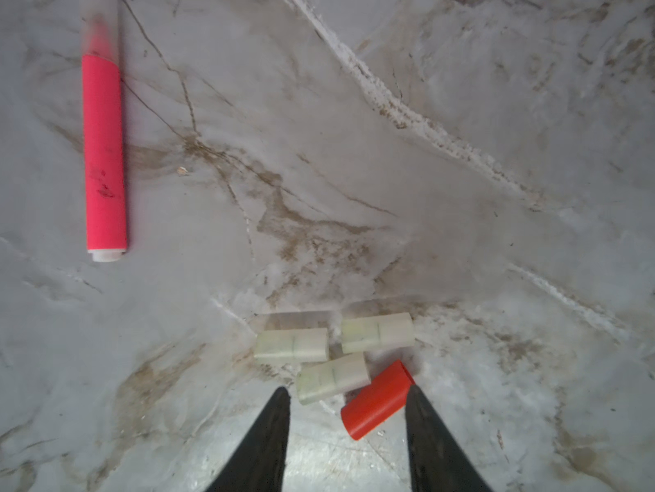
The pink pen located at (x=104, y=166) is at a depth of fourteen centimetres.
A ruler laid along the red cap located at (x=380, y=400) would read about four centimetres.
